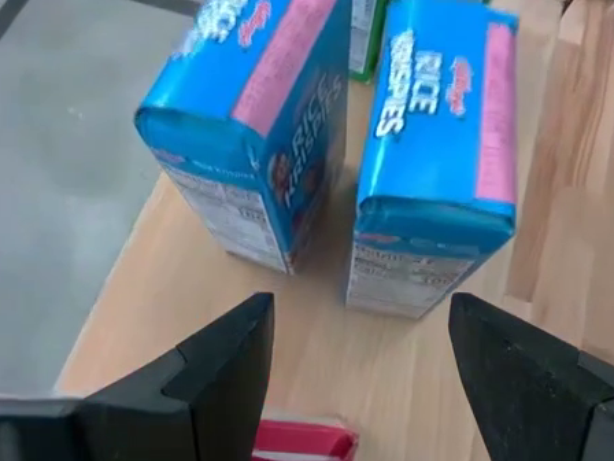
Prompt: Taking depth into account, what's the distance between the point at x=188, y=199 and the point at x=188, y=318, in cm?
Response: 8.0 cm

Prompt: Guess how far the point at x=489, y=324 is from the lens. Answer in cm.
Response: 8.5 cm

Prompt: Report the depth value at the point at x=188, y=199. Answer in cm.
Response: 16.9 cm

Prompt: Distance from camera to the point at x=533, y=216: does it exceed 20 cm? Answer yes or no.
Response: yes

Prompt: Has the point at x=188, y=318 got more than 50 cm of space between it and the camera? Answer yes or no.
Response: no

